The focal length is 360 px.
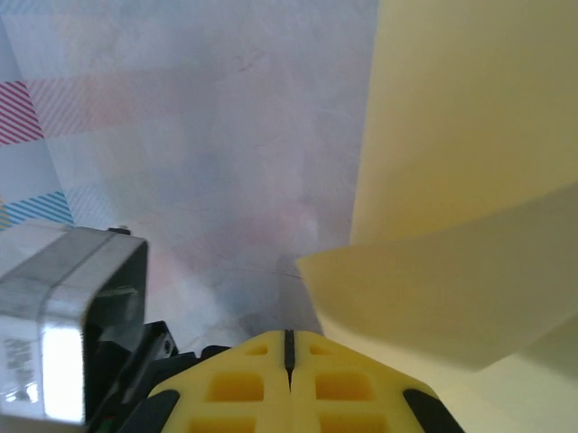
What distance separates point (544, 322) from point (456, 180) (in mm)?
36

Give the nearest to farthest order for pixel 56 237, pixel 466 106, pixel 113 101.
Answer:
pixel 466 106
pixel 56 237
pixel 113 101

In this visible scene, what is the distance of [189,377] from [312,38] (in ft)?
0.294

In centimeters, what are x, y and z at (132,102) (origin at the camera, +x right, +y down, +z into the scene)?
(-9.2, -7.0, 21.2)

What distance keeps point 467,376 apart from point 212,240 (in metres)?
0.133

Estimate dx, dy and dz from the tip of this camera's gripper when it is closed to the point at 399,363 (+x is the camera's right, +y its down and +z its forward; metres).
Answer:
(0.035, 0.012, 0.020)

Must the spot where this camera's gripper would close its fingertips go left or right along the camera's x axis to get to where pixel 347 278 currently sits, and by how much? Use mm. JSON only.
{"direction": "right", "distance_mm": 20}

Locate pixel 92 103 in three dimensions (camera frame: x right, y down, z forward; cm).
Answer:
(-15.0, -8.9, 27.4)

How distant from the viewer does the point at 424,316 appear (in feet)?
0.329

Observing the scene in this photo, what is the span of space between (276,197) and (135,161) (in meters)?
0.149

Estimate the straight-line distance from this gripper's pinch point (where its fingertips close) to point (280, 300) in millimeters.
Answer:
65

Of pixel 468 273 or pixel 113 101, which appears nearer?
pixel 468 273

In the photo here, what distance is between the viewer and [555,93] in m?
0.062

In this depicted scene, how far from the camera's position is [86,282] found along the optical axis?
3.44 inches

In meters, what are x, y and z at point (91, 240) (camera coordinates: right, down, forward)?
(-0.058, 0.007, 0.106)

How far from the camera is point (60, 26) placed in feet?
0.893

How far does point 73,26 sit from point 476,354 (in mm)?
305

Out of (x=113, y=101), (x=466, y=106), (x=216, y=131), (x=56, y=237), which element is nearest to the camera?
(x=466, y=106)

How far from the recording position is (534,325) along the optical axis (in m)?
0.078

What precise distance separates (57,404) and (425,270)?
101 mm

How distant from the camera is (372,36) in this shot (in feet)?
0.278

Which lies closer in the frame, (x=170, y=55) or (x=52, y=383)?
(x=52, y=383)

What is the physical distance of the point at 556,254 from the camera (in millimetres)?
70

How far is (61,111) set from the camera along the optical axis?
0.368 metres

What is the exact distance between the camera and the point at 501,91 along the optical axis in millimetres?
68

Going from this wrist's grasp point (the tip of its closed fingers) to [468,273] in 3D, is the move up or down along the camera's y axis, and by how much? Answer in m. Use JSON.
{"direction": "up", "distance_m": 0.021}

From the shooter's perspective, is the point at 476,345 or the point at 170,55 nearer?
the point at 476,345
